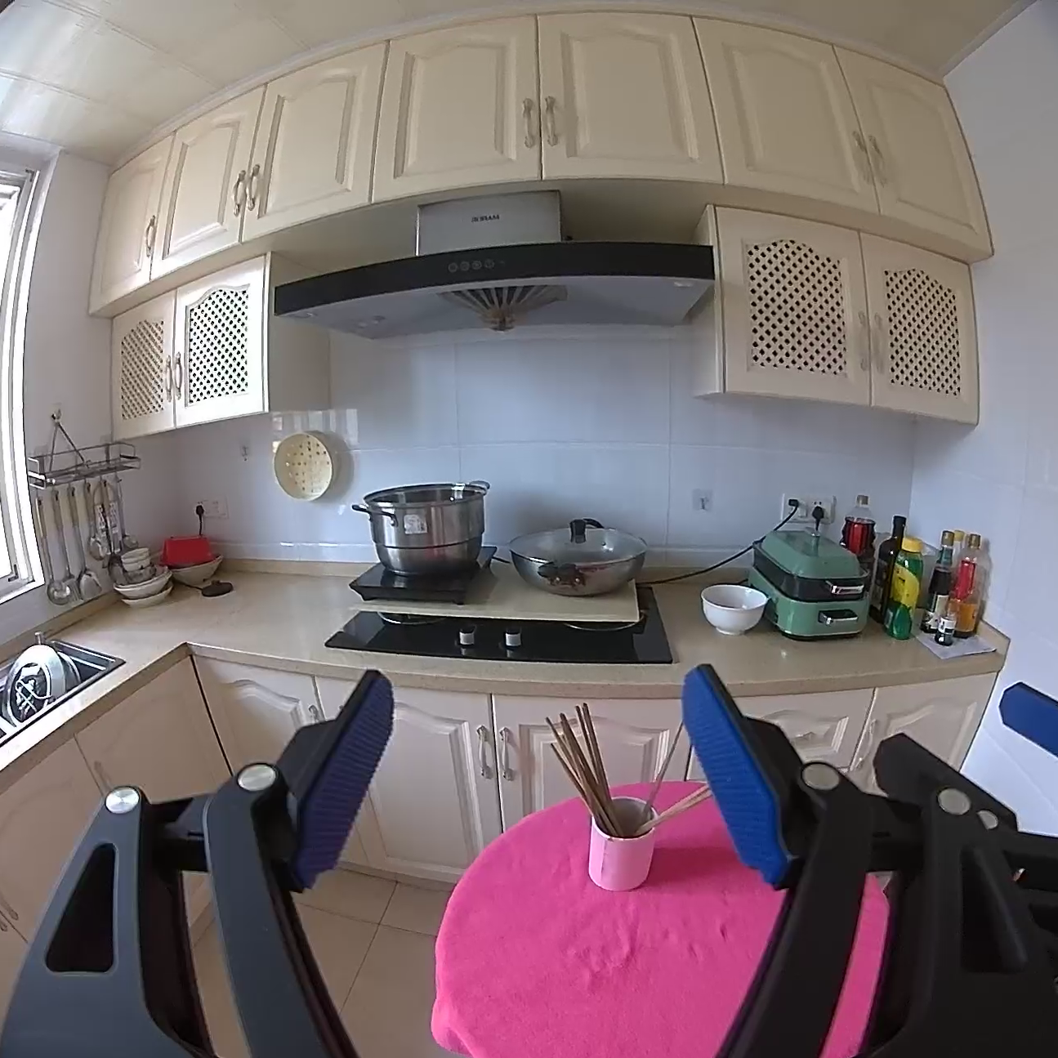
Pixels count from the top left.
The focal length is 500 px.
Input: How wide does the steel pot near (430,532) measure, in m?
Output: 0.269 meters
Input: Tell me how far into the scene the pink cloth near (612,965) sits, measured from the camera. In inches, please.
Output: 16.5 inches
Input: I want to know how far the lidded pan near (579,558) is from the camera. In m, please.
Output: 1.110 meters
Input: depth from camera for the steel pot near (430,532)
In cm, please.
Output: 110.3 centimeters
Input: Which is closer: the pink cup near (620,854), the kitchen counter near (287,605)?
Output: The pink cup
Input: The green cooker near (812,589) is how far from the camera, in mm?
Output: 968 millimeters
